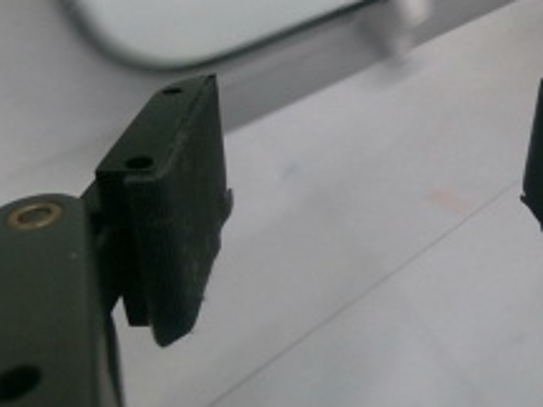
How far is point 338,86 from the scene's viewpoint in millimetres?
215

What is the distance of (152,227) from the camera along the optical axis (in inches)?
3.18

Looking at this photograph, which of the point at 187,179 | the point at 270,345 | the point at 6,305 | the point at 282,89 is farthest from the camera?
the point at 282,89

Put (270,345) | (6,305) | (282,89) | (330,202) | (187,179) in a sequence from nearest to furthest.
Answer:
(6,305) → (187,179) → (270,345) → (330,202) → (282,89)

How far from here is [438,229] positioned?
187 millimetres

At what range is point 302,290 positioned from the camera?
0.563 ft

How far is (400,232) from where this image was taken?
0.607ft

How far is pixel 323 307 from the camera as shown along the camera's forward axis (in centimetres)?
16.9

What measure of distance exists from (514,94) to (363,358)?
0.448 feet

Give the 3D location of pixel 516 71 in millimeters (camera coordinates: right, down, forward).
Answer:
(110, -59, 231)

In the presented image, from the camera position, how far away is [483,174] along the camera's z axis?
20.1cm

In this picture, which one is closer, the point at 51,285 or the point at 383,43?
the point at 51,285

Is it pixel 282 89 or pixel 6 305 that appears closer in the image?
pixel 6 305

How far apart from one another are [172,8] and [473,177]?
12.2 centimetres

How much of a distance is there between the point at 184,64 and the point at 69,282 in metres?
0.116

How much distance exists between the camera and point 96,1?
0.158 meters

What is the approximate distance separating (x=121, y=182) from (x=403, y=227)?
12.5 centimetres

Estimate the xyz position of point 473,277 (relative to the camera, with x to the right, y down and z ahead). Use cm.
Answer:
(6.9, 2.5, 17.9)

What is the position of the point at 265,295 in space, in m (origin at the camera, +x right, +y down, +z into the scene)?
(-0.001, 0.028, 0.170)

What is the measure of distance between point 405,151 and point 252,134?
0.190ft

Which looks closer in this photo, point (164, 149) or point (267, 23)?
point (164, 149)

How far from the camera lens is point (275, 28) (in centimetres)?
18.2

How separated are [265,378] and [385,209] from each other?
2.75 inches
